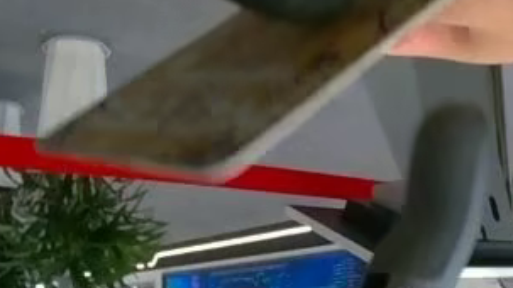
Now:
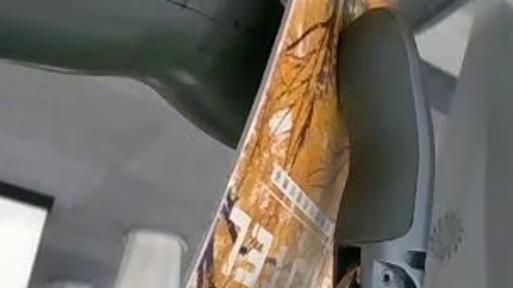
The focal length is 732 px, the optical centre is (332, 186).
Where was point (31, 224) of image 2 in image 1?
out of view
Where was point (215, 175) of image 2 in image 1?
out of view
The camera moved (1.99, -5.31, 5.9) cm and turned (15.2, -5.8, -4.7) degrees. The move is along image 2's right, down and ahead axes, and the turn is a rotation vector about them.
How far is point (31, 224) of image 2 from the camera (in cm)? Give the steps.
Same point in image 1: out of view, so can't triangulate
Depth: about 259.6 cm
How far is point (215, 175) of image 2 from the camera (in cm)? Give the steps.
Same point in image 1: out of view, so can't triangulate
Depth: about 238.4 cm
